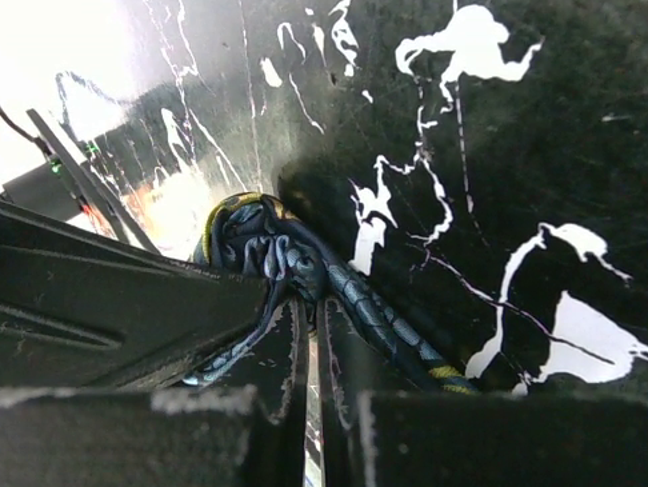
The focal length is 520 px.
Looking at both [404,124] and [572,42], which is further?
[404,124]

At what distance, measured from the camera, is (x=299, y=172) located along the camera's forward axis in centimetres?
12.8

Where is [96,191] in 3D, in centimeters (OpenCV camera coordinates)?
(-21.3, -4.9, 48.5)

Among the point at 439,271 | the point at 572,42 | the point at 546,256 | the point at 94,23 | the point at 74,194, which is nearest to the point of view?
the point at 572,42

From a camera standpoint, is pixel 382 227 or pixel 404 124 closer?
pixel 404 124

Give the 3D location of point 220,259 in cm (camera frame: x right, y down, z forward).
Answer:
(-2.8, 0.4, 14.4)

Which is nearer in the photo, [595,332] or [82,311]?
[595,332]

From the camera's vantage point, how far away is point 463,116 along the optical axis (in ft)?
0.246

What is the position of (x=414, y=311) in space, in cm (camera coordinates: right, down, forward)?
(2.1, 1.6, 12.0)

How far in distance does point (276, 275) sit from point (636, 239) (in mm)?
88

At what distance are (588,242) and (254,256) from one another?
0.089 metres

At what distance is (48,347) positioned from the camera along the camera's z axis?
0.388ft

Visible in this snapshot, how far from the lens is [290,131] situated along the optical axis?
120 mm

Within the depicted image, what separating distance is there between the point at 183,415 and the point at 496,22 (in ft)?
0.182

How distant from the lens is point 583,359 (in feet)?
0.274

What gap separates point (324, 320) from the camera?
0.119 meters

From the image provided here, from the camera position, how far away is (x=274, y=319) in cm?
11.9

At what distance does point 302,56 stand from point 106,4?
4.44 inches

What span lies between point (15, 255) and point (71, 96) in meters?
0.235

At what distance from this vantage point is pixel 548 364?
0.091 meters

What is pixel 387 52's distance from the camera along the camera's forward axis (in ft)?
0.262

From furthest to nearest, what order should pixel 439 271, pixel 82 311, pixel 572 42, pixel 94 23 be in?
pixel 94 23 → pixel 82 311 → pixel 439 271 → pixel 572 42

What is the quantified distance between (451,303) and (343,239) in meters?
0.034
